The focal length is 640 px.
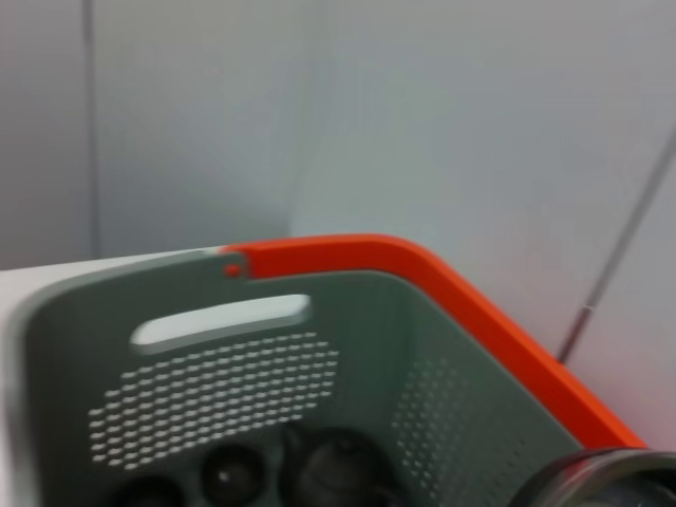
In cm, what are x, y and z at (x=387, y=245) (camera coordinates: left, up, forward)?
(-2.9, 0.8, 43.3)

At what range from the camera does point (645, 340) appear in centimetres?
33.3

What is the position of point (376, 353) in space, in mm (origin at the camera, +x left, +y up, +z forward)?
(-23, -68, 457)

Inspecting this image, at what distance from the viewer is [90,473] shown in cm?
40.6

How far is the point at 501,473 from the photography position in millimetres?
390

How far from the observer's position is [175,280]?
371 millimetres

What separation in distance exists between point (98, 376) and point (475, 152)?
11.02 inches

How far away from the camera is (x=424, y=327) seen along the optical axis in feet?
1.416

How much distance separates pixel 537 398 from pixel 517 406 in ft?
0.049

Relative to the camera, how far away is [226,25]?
1.952 ft

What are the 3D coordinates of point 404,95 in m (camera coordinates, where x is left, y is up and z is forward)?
(-0.047, 0.130, 0.512)

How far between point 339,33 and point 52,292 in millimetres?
364

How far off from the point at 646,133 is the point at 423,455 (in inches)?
10.17

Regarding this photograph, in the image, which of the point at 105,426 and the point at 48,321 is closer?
the point at 48,321

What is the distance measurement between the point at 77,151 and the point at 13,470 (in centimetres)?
41.5

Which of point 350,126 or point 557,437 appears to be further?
point 350,126

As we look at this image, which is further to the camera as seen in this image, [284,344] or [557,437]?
[284,344]

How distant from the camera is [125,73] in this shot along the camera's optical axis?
1.938 ft

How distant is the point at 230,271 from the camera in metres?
0.392

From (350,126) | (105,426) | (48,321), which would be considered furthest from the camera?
(350,126)

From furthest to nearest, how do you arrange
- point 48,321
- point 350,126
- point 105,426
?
point 350,126 > point 105,426 > point 48,321

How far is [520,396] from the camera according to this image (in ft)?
1.217

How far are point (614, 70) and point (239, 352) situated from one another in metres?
0.279
